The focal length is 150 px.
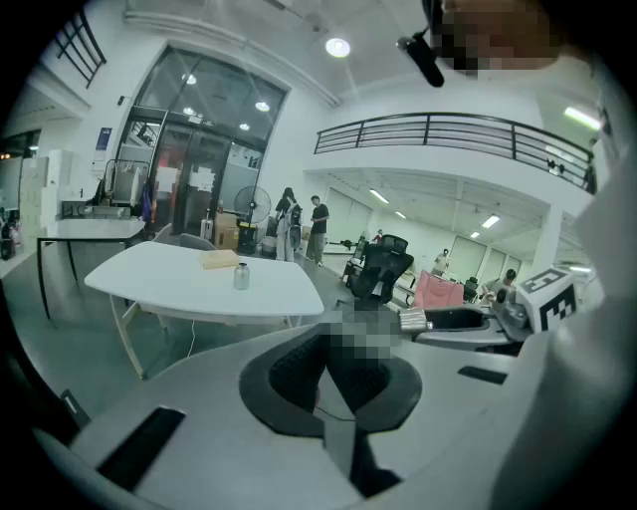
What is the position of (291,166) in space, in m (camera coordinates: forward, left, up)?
(3.727, 0.844, 2.378)

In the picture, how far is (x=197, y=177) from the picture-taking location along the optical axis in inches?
101.67

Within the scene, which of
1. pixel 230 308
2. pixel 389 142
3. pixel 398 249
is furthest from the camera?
pixel 389 142

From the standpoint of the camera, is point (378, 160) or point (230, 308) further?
point (378, 160)

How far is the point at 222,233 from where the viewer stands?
2765mm

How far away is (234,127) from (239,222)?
2336mm

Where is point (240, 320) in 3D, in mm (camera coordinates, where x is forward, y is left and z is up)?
(503, 310, -253)

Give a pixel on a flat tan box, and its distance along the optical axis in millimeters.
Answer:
[219,260], 742 millimeters

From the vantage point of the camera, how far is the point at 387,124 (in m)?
2.392

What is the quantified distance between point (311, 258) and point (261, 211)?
1729mm

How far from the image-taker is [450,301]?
1535 mm

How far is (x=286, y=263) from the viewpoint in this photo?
1096 millimetres

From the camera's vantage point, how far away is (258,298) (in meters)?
0.613

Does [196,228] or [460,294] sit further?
[196,228]

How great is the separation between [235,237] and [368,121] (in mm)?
3992

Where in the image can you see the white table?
(149, 279)

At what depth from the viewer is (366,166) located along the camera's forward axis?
2.664 meters

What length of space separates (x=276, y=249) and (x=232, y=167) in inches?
91.29

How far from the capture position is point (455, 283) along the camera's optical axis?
1.581m
